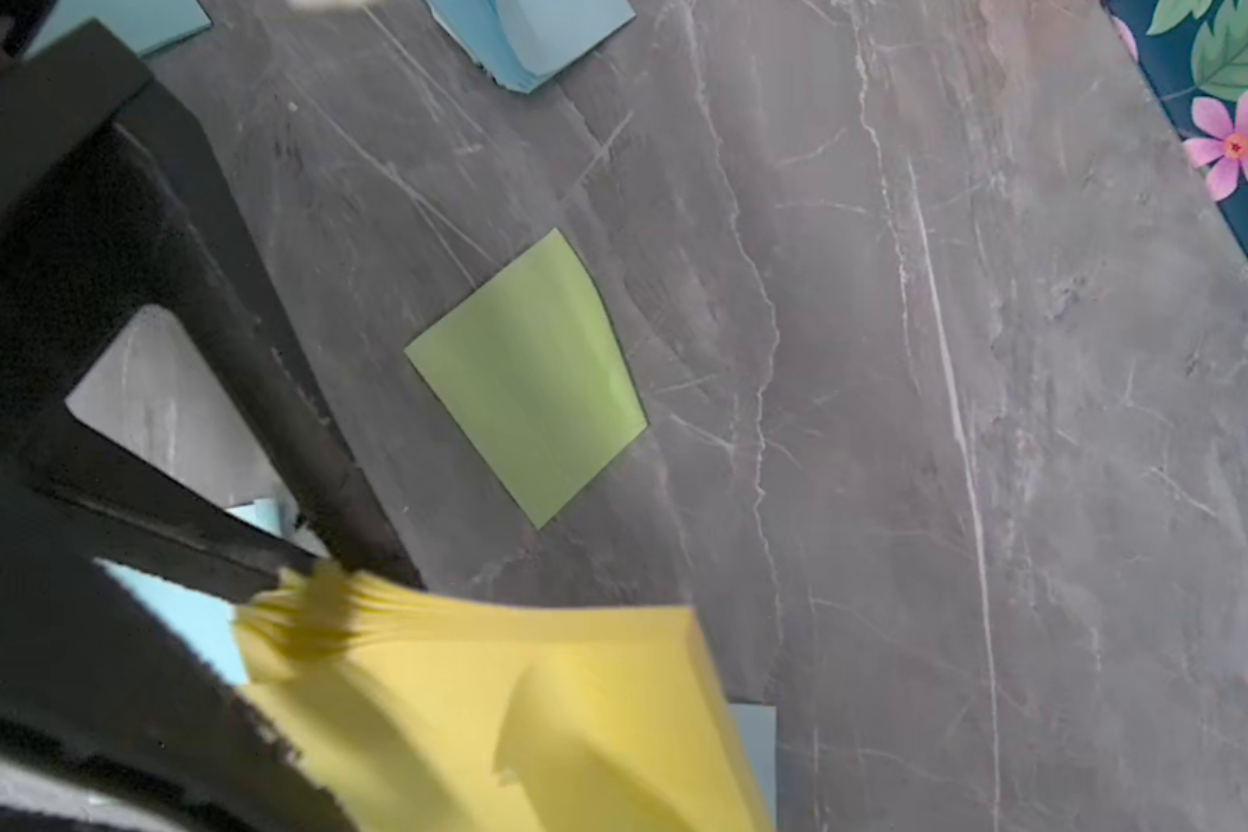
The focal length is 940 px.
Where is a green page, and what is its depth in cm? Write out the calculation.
Location: (526, 374)
Endpoints: (479, 288), (610, 462)
Size in pixels = √((610 − 479)² + (462 − 288)²) = 218 px
Actual size ≈ 7.5 cm
Depth = focal length × actual size / size in pixels = 940 × 7.5 / 218 = 32.3 cm
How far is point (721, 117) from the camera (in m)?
0.386
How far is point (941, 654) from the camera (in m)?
0.398
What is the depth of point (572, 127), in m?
0.357
